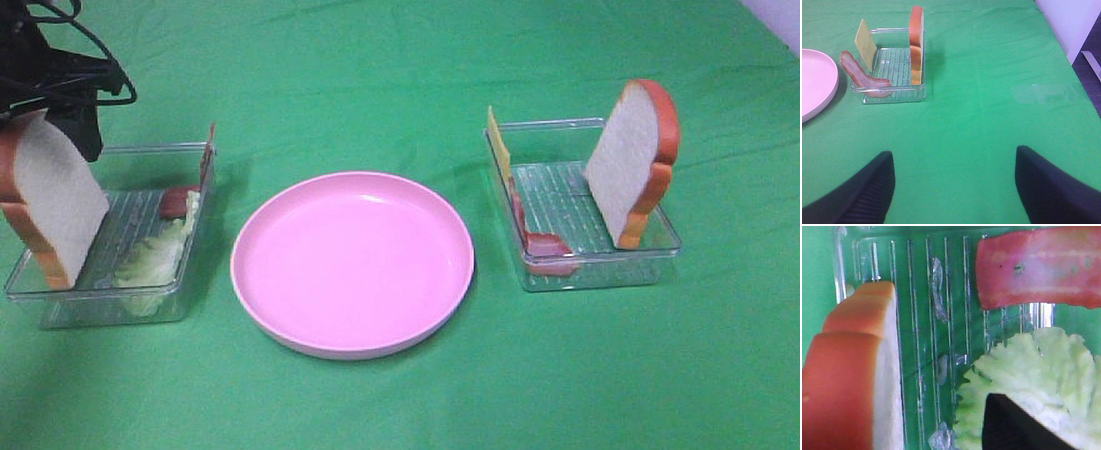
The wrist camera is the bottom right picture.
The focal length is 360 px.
horizontal and vertical gripper correction for the bread slice near (851,414): Left 1 cm, up 2 cm
camera depth of the bread slice near (851,414): 9 cm
